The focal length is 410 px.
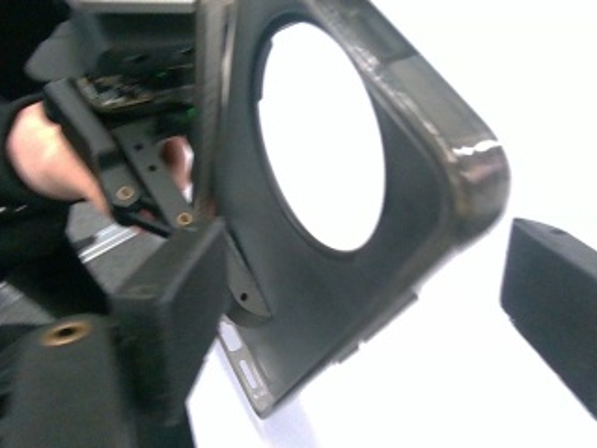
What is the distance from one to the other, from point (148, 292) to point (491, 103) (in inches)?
11.90

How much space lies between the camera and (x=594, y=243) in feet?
0.692

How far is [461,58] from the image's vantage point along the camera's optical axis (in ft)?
1.100

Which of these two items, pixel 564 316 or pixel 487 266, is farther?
pixel 487 266

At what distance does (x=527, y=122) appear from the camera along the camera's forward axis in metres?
0.274

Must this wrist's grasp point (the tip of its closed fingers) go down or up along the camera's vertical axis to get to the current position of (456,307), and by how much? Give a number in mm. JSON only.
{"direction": "down", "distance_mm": 39}

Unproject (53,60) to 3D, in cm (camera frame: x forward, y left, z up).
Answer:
(15.6, 9.1, 6.1)

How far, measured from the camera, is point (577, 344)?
0.068 m

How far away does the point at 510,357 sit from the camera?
0.192 metres

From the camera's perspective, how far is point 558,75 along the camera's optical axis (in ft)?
0.954

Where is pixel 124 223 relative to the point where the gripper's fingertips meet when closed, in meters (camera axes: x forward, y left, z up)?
(0.045, 0.082, 0.007)

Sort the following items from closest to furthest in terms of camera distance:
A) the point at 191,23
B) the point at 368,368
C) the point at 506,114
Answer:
1. the point at 191,23
2. the point at 368,368
3. the point at 506,114

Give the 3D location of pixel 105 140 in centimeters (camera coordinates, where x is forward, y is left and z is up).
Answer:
(15.0, 6.9, 3.0)

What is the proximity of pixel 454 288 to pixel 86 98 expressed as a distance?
0.196 metres

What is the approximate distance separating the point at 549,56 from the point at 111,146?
32.5 cm

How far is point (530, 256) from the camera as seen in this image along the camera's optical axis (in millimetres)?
80

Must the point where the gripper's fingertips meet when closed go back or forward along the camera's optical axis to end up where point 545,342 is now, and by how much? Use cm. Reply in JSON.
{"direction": "back", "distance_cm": 3.5}

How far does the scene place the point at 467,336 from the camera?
0.204 metres

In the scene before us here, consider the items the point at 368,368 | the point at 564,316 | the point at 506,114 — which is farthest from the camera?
the point at 506,114

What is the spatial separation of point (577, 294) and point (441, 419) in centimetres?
14.4

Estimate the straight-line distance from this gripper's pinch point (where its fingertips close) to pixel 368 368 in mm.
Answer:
123

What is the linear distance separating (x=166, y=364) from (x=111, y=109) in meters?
0.119

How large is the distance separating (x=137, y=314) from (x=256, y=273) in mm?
88

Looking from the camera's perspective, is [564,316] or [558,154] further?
[558,154]

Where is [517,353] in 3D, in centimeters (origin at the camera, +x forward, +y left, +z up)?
(19.2, -10.8, -6.4)

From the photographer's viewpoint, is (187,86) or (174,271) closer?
(174,271)

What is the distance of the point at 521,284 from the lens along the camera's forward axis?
83mm
